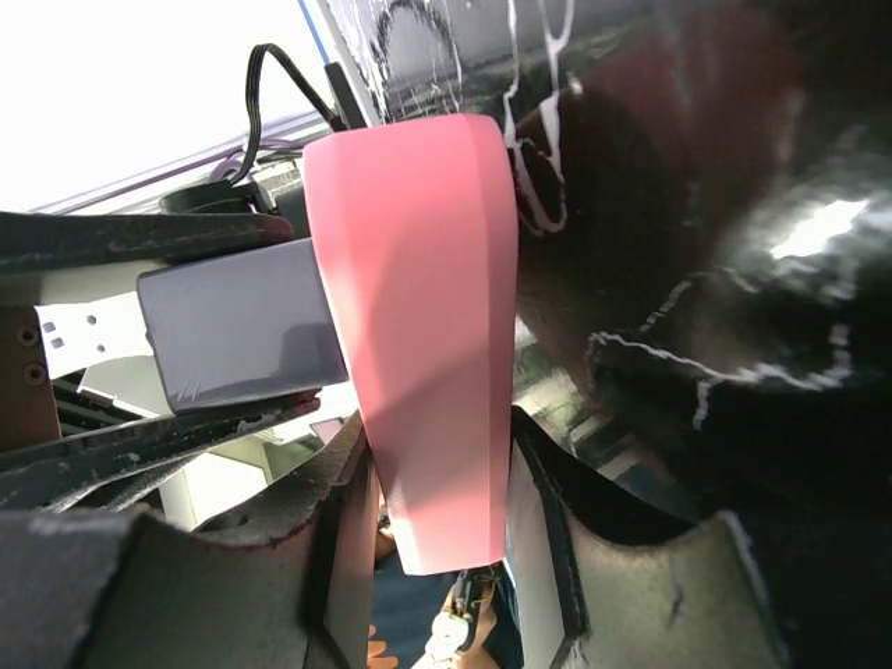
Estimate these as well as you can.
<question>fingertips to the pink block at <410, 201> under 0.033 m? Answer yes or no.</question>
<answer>no</answer>
